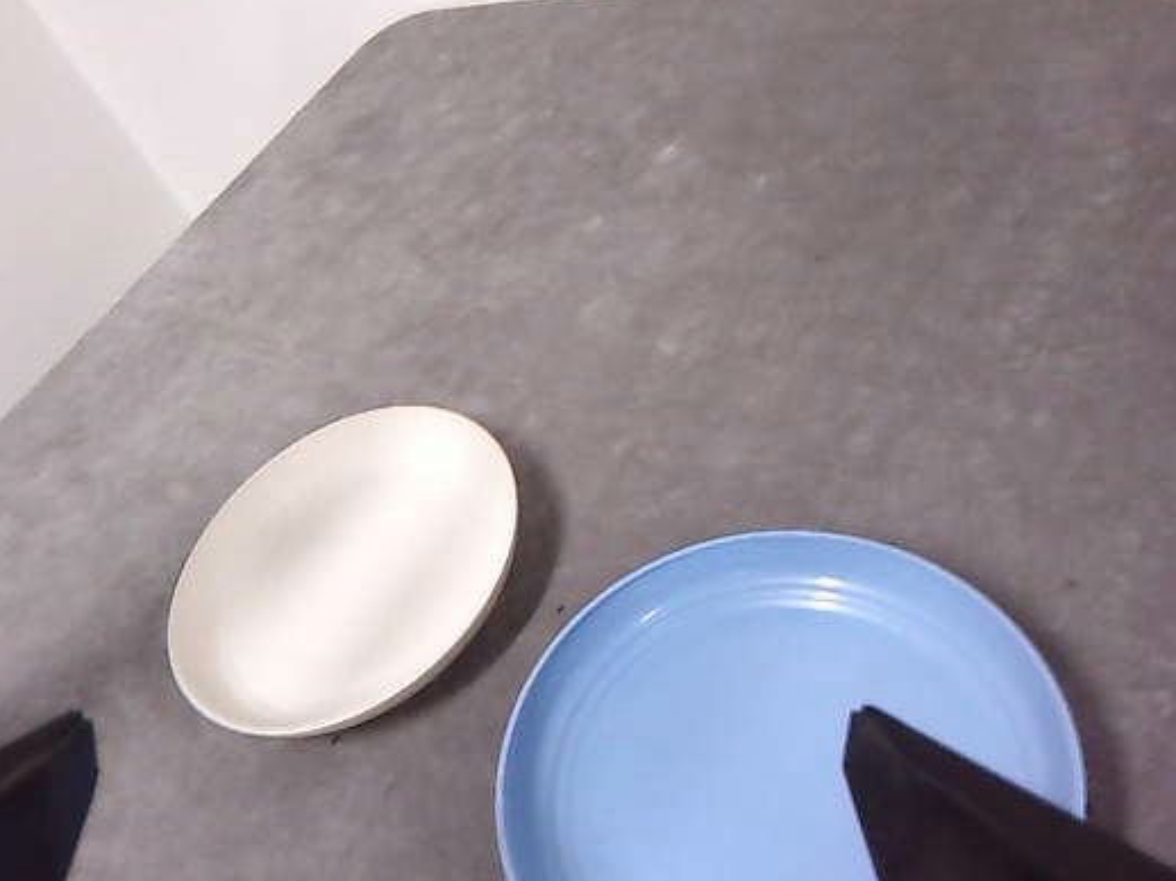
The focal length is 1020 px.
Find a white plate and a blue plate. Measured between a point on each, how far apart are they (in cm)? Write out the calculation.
White plate: pixel (348, 568), depth ≈ 54.1 cm
Blue plate: pixel (686, 861), depth ≈ 37.1 cm
Offset in the image plane ≈ 17.1 cm
Depth offset = 54.1 - 37.1 = 17.0 cm
Distance = sqrt(offset in the image plane^2 + depth offset^2) = sqrt(17.1^2 + 17.0^2) = 24.1 cm
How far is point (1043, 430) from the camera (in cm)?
42.2
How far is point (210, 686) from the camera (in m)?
0.510
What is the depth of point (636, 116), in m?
0.693
